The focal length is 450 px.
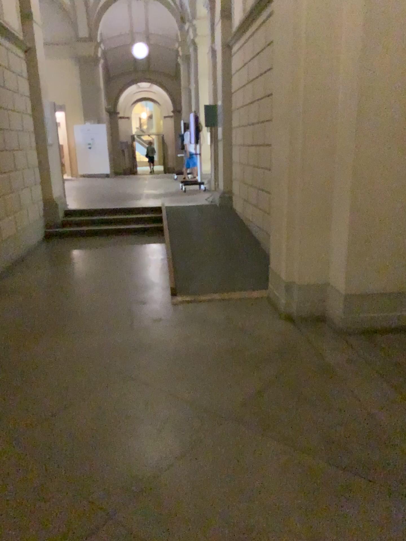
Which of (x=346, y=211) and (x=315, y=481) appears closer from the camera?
(x=315, y=481)

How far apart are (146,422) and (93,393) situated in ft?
1.59

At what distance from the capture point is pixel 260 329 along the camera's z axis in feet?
12.0

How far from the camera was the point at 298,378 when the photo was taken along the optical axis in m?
2.88

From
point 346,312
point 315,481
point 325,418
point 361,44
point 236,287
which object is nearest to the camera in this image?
point 315,481

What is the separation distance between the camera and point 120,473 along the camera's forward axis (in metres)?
2.08

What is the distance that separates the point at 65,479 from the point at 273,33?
3602mm

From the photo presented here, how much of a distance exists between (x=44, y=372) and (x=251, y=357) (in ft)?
4.73

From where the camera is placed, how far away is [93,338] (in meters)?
3.58

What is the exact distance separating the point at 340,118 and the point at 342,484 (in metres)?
2.47

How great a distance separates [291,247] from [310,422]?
167cm

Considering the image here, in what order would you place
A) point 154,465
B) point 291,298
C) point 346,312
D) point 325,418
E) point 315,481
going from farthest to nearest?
point 291,298 > point 346,312 > point 325,418 > point 154,465 > point 315,481

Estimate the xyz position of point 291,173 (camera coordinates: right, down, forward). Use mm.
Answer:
(728, -741, 3623)

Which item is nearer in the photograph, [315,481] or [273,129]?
[315,481]

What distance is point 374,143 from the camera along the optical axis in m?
3.19

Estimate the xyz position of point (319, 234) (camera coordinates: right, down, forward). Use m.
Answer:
(0.95, -0.24, 3.61)

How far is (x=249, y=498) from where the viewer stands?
192 centimetres

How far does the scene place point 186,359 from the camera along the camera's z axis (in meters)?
3.18

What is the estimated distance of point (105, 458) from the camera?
7.17ft

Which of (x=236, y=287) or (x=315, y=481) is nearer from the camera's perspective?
(x=315, y=481)

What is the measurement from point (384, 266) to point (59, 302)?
2992mm

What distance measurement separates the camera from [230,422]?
2449mm

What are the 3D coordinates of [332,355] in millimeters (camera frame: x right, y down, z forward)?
(922, 643, 3170)
